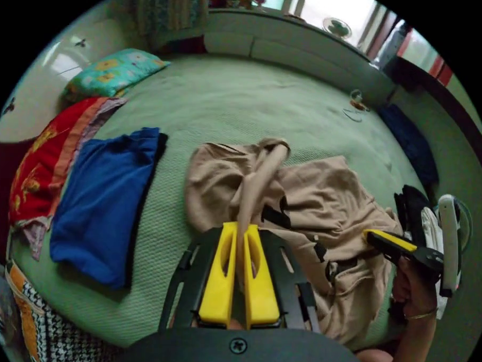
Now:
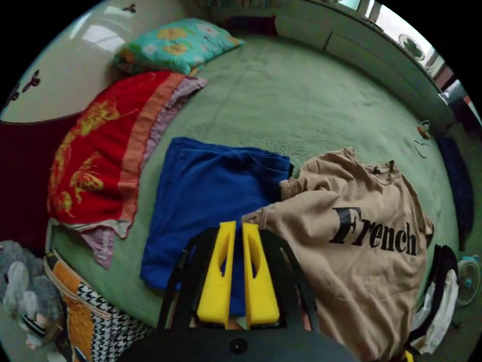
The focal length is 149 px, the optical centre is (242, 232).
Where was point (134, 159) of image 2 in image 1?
[63, 166]
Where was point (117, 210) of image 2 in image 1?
[48, 208]
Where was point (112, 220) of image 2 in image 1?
[44, 217]
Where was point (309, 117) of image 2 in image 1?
[203, 102]
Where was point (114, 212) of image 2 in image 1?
[46, 210]
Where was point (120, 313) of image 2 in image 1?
[52, 312]
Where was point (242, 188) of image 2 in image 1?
[119, 162]
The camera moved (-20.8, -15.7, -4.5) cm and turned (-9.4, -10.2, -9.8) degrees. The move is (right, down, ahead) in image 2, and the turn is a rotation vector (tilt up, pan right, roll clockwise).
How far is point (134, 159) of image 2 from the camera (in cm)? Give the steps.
In image 1: (63, 166)
Lens distortion: too large to triangulate
Depth ≈ 33.2 cm
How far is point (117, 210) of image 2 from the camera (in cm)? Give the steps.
In image 1: (48, 208)
Lens distortion: too large to triangulate
Depth ≈ 33.4 cm
